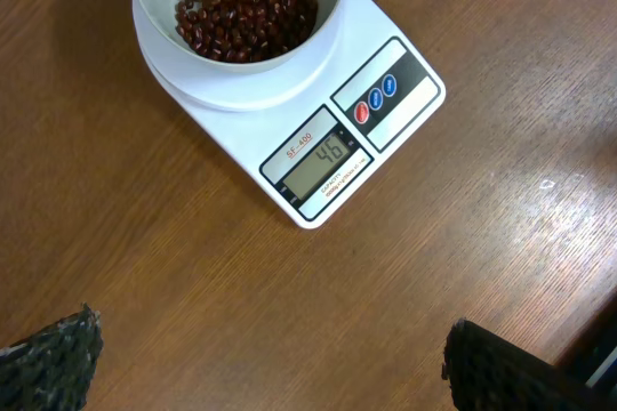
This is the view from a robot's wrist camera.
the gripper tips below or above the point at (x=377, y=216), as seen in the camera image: below
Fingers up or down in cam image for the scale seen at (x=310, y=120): up
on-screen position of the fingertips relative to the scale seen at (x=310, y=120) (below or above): below
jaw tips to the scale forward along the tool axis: 19.7 cm
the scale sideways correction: right 2.3 cm
